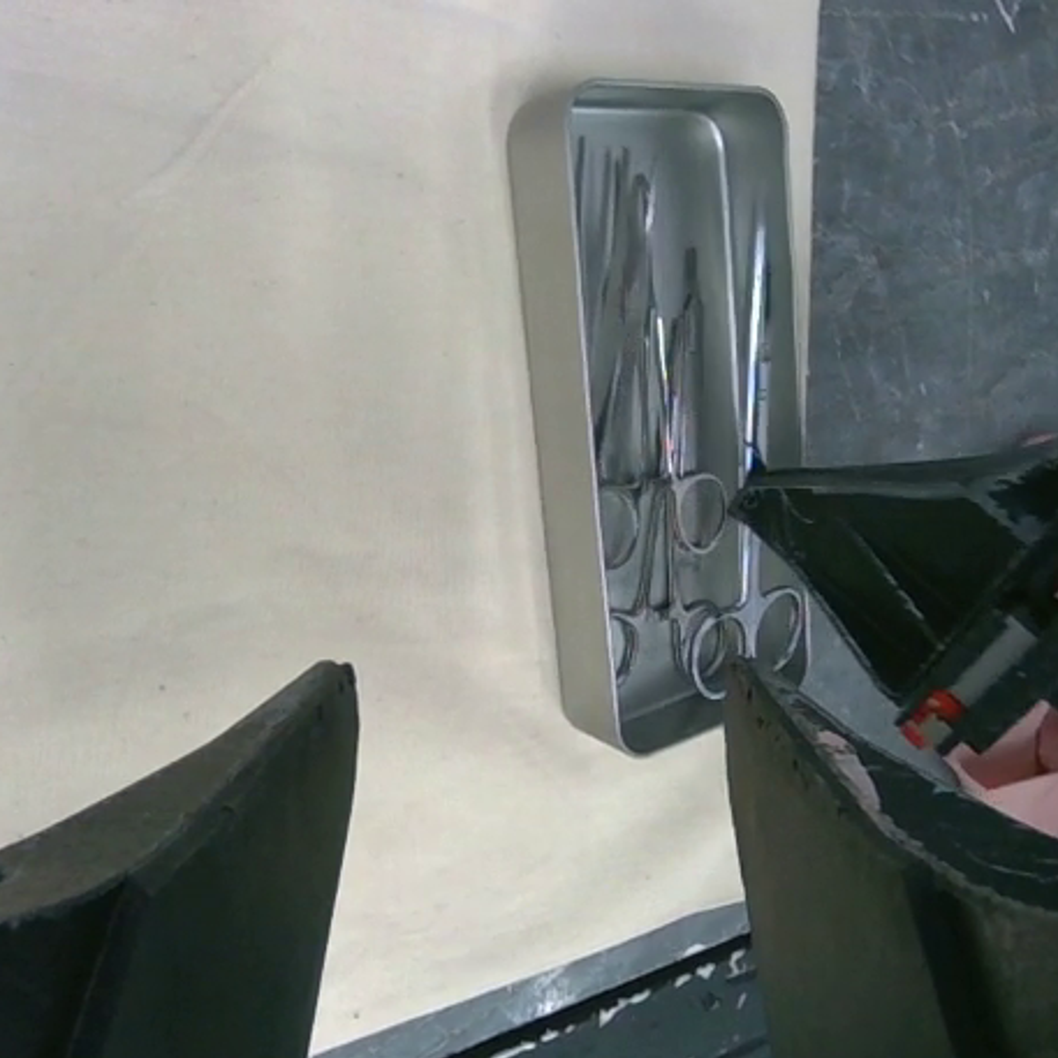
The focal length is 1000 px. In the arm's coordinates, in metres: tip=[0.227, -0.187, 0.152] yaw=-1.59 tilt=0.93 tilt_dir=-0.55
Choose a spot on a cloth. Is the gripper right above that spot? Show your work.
Cloth: at (1042, 774)
Spot straight below the gripper: (241, 578)
Gap right in the picture ≈ 0.361 m
Gap up in the picture ≈ -0.120 m
Picture right, in the arm's axes = (cos(yaw), sin(yaw)) = (cos(-1.59), sin(-1.59)) = (-0.019, -1.000)
Picture up, in the arm's axes = (-sin(yaw), cos(yaw)) = (1.000, -0.019)
Move = gap right * picture right + gap up * picture up = 0.361 * (-0.019, -1.000) + (-0.120) * (1.000, -0.019) = (-0.127, -0.359) m
Target = tip + move = (0.227, -0.187) + (-0.127, -0.359) = (0.100, -0.546) m
Length of the move = sqrt((-0.127)^2 + (-0.359)^2) = 0.381 m
Lined up (within 0.02 m)? 0.381 >= 0.02, so no
